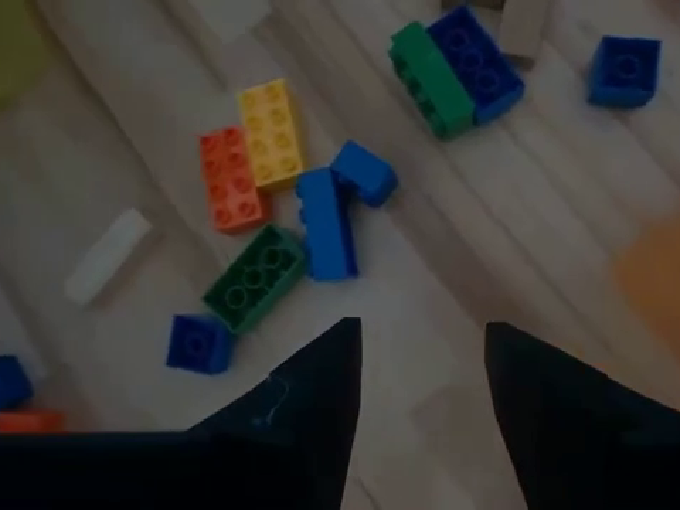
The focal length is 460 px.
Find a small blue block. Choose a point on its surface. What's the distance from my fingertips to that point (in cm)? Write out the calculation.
Where the fingertips would meet: at (429, 335), depth ≈ 10.9 cm
Small blue block: at (628, 57), depth ≈ 25.5 cm
Ahead = object depth - fingertip depth = 25.5 - 10.9 = 14.6 cm
Right of the fingertips ≈ 12.6 cm
Down from the fingertips ≈ -13.0 cm
Distance = √(ahead² + right² + down²) = √(14.6² + 12.6² + (-13.0)²) = 23.3 cm
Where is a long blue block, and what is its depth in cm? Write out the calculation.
Pixel: (322, 213)
Opposite edges: (316, 171), (335, 280)
Size in pixels = √((335 - 316)² + (280 - 171)²) = 111 px
Real size ≈ 6.4 cm
Depth = focal length · real size / size in pixels = 460 · 6.4 / 111 = 26.5 cm
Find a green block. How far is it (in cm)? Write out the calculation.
Pixel: (265, 269)
Opposite edges: (222, 319), (294, 238)
Size in pixels = √((294 - 222)² + (319 - 238)²) = 108 px
Real size ≈ 6.5 cm
Depth = focal length · real size / size in pixels = 460 · 6.5 / 108 = 27.7 cm
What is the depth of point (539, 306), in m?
0.272
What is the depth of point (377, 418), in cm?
27.8
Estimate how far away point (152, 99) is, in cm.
32.1
